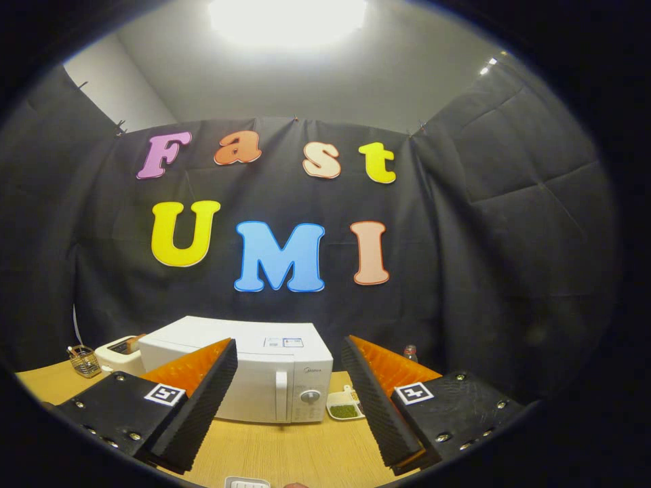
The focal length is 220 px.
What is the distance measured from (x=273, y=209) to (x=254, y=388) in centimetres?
74.0

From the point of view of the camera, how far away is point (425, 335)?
2.611 ft

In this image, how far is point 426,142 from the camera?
3.224ft

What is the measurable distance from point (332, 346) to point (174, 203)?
94.7cm

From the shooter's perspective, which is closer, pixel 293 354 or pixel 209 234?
pixel 293 354

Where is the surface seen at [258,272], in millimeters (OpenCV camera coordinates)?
(-251, 124, 797)

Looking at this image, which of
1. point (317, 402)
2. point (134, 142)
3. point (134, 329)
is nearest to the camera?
point (317, 402)

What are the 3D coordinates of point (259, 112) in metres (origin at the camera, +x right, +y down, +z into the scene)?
(-0.687, -1.757, 2.059)

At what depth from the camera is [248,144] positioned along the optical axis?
942mm

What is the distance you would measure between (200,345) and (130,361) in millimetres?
238

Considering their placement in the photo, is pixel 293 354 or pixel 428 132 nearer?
pixel 293 354

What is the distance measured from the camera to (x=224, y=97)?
1.808 m

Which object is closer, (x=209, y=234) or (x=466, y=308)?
(x=466, y=308)

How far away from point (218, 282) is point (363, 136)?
3.666 ft

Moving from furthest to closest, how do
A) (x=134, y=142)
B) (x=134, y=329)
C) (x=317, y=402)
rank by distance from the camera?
(x=134, y=142)
(x=134, y=329)
(x=317, y=402)

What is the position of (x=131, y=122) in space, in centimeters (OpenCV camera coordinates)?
(-165.0, -131.8, 108.2)

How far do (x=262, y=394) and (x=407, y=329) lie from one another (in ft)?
2.276

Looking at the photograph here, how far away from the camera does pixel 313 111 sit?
6.840 feet

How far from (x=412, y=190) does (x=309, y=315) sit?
792 mm

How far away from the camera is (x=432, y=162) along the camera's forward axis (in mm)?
931

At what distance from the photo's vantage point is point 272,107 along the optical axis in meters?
2.012

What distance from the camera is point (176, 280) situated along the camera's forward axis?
71.4 cm

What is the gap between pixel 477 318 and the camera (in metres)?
0.623
